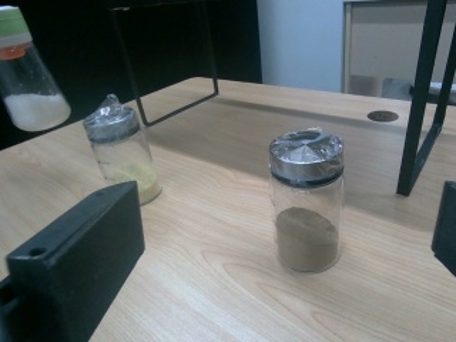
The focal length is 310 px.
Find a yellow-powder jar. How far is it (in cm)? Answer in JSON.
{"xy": [118, 148], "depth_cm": 34.7}
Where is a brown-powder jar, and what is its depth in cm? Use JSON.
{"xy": [305, 198], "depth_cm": 23.4}
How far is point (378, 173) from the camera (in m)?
0.41
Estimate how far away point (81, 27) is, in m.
1.18
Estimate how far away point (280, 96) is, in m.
0.74
